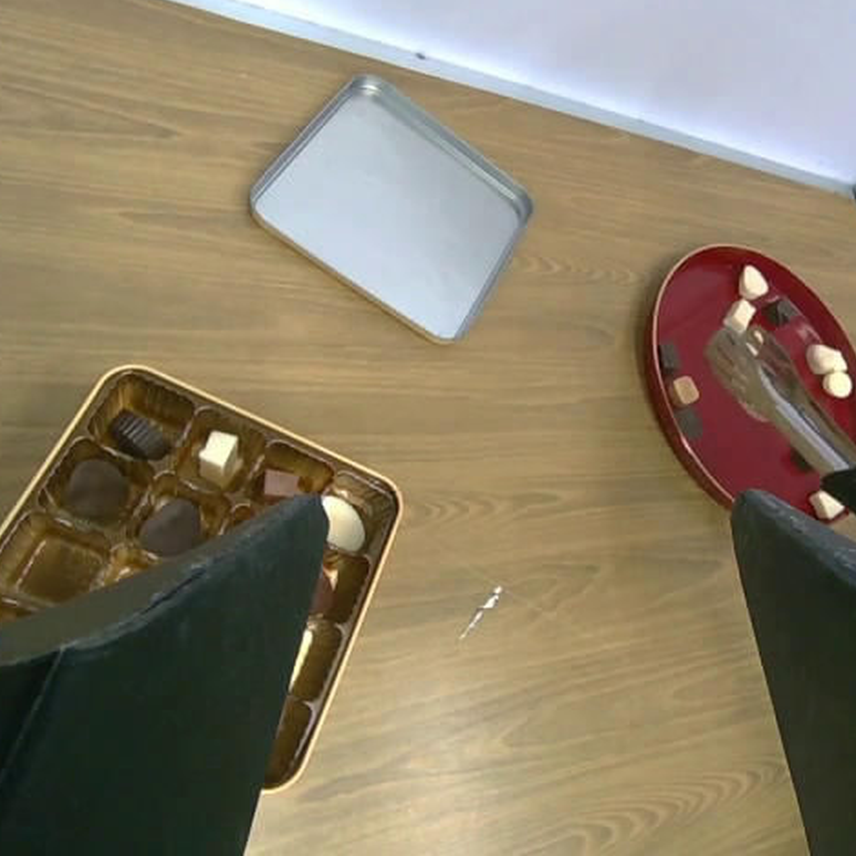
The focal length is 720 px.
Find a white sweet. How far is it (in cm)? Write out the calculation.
Position in the image: (347, 532)
Edges: (340, 498), (348, 550)
Size in the image = √((348 − 340)² + (550 − 498)²) = 53 px
Physical size ≈ 3.3 cm
Depth = focal length × physical size / size in the image = 720 × 3.3 / 53 = 44.8 cm
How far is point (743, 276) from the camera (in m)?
0.750
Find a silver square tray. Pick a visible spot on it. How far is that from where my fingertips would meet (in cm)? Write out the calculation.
Where the fingertips would meet: at (524, 508), depth ≈ 14.9 cm
Silver square tray: at (378, 194), depth ≈ 57.3 cm
Ahead = object depth − fingertip depth = 57.3 − 14.9 = 42.4 cm
Right of the fingertips ≈ -12.3 cm
Down from the fingertips ≈ -20.2 cm
Total distance = √(ahead² + right² + down²) = √(42.4² + (-12.3)² + (-20.2)²) = 48.5 cm
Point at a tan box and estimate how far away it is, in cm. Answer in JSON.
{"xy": [46, 555], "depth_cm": 37.3}
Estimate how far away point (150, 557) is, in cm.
39.1
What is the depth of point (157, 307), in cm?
46.0
